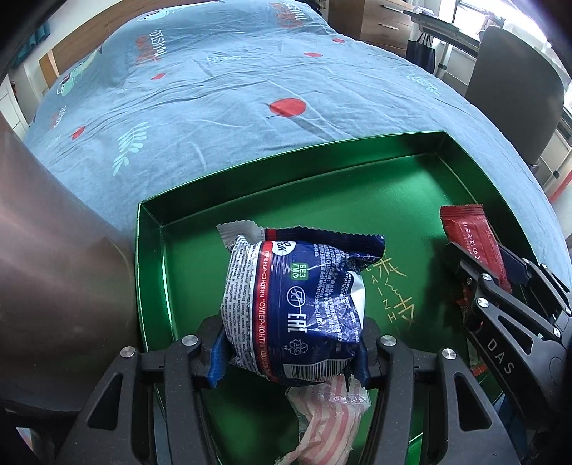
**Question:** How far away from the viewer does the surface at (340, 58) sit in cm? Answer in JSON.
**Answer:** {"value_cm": 34.5}

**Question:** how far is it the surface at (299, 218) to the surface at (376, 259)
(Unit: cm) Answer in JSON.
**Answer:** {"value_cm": 7.0}

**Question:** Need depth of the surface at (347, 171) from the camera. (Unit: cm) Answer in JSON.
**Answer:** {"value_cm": 17.5}

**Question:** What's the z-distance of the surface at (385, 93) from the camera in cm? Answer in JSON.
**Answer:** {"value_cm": 25.4}

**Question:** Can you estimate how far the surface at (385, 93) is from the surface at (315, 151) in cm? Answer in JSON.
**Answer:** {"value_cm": 22.9}

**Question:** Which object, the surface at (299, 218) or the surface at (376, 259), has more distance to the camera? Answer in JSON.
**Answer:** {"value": "surface at (299, 218)"}

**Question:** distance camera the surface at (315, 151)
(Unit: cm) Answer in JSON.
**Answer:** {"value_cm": 15.1}

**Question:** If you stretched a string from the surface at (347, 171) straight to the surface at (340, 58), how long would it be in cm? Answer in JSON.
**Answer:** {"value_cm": 38.6}

